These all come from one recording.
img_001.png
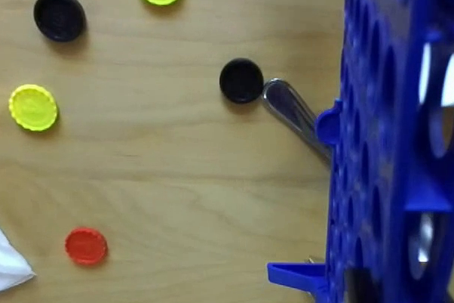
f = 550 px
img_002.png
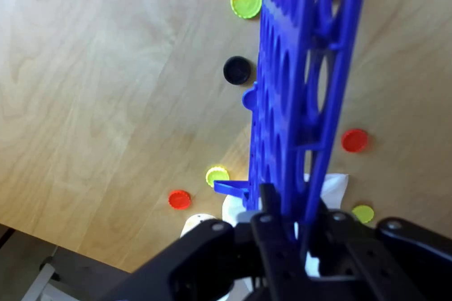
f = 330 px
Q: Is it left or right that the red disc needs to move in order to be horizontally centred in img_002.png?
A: Left.
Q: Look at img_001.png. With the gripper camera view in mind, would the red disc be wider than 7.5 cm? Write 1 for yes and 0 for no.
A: 0
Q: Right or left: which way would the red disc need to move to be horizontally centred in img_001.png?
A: Right.
